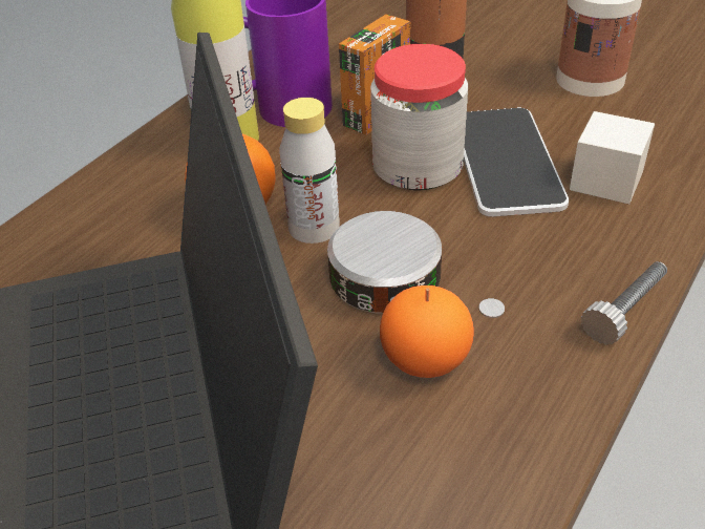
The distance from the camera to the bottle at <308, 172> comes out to 0.620 meters.
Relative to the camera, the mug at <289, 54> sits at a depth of 0.745 meters.
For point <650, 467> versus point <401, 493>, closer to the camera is point <401, 493>.
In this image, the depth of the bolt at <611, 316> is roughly 0.558 meters.
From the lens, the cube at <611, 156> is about 0.668 meters away.
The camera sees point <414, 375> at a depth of 0.543 meters.
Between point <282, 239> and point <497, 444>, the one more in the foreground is point <497, 444>.
